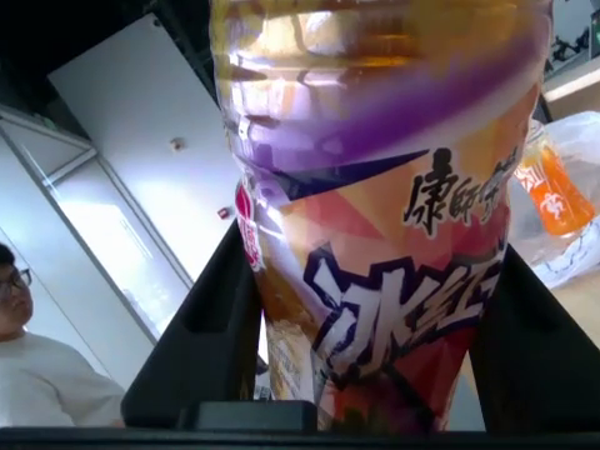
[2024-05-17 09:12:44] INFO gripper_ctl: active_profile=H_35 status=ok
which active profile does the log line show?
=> the active profile is H_35.
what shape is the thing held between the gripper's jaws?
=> roughly cylindrical
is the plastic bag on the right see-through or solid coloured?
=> it's mostly see-through, with a whitish look.
So which is further, the surface at (298, 230) or the orange drink bottle at pixel (549, 188)?
=> The orange drink bottle at pixel (549, 188), it's more distant.
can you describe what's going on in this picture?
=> a gripper with black fingers is holding a drink bottle with a colourful label and chinese writing right in front of the camera. a person in glasses and a white top is at the left edge, and there's an orange item by a clear plastic bag on the right. the view is tilted, with pale panels in the background.
